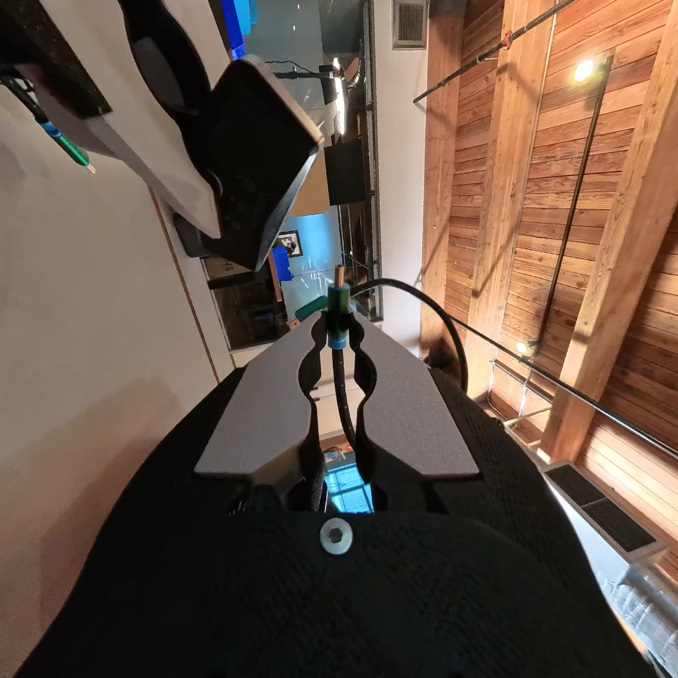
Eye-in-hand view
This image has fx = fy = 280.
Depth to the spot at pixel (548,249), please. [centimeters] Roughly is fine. 274 centimetres, roughly.
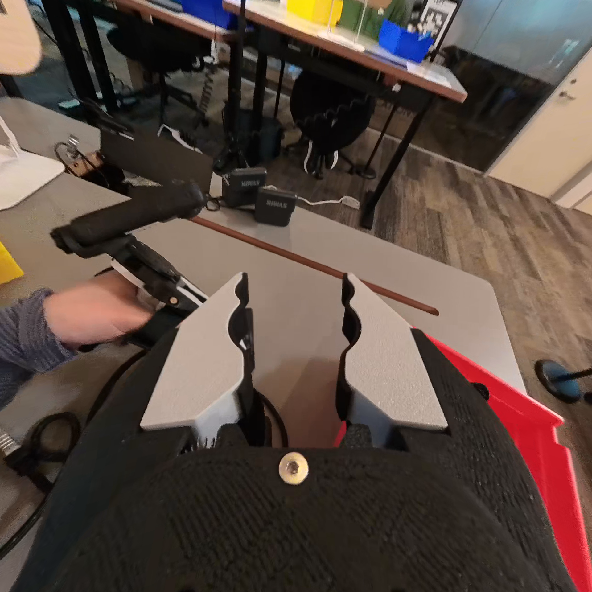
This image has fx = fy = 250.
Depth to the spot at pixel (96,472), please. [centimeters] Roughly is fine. 5 centimetres, roughly.
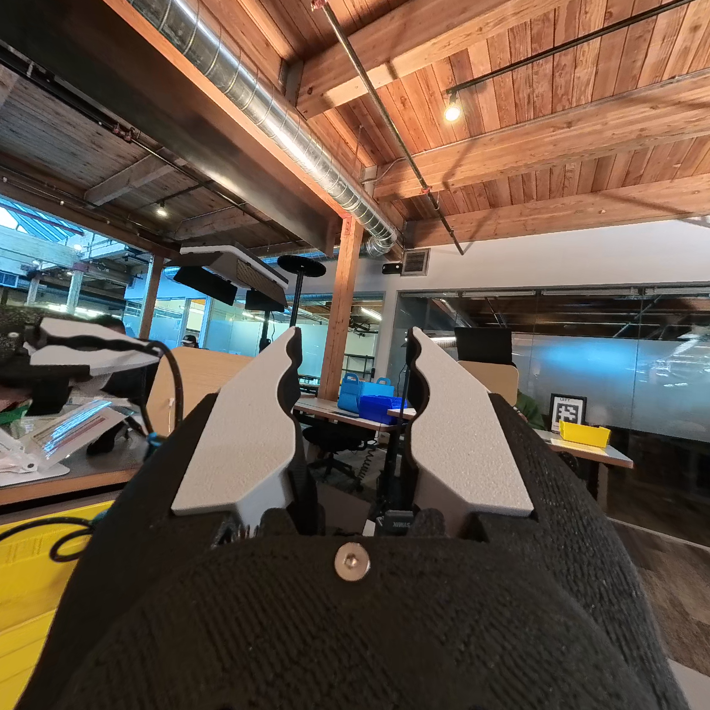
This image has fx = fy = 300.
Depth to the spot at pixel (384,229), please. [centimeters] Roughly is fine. 328 centimetres, roughly.
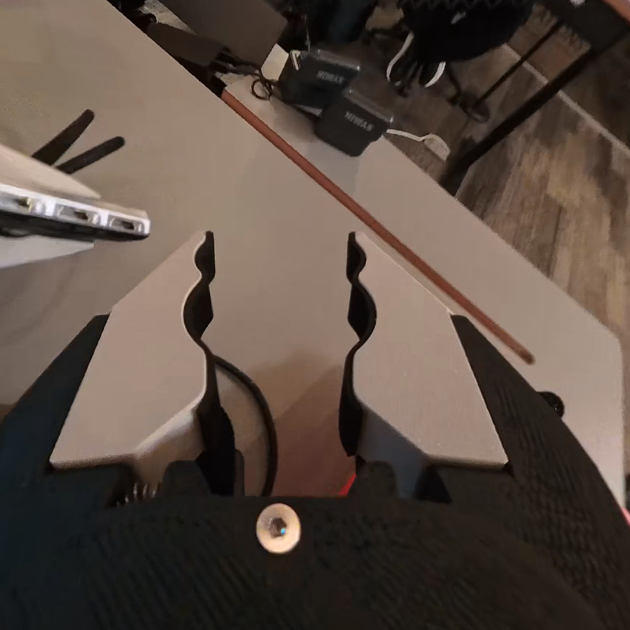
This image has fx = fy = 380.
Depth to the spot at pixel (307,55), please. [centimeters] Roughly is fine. 42 centimetres, roughly.
